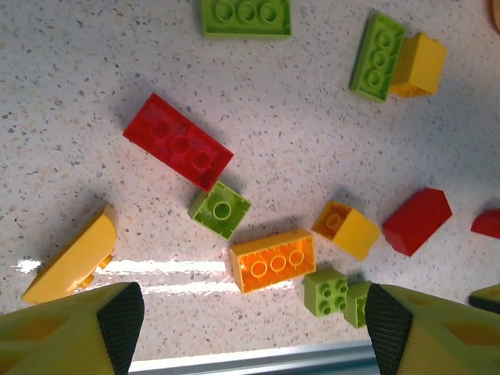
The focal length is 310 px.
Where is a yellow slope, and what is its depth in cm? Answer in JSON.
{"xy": [74, 258], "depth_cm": 17.2}
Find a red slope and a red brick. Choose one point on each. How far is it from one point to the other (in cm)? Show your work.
Red slope: at (417, 221), depth ~ 27.9 cm
Red brick: at (178, 151), depth ~ 19.3 cm
Difference across the image ~ 20.7 cm
Depth difference = 27.9 - 19.3 = 8.6 cm
Distance = sqrt(difference across the image**2 + depth difference**2) = sqrt(20.7**2 + 8.6**2) = 22.4 cm
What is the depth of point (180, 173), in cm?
19.3
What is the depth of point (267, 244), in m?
0.23
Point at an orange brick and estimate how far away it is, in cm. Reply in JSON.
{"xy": [273, 260], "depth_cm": 23.9}
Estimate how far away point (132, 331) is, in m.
0.09
